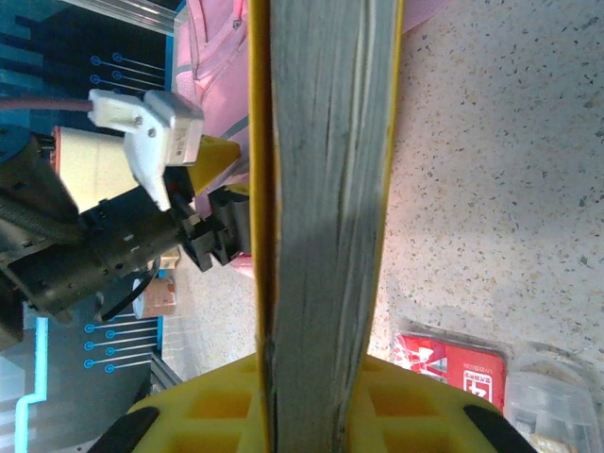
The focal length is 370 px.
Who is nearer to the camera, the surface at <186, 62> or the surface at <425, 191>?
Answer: The surface at <425, 191>.
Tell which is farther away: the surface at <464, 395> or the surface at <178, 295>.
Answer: The surface at <178, 295>.
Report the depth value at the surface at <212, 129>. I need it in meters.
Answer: About 0.456 m.
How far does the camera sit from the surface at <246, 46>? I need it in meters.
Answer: About 0.394 m.
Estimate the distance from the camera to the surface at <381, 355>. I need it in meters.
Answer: About 0.307 m.
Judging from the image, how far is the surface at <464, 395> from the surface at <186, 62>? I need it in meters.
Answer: About 0.562 m.
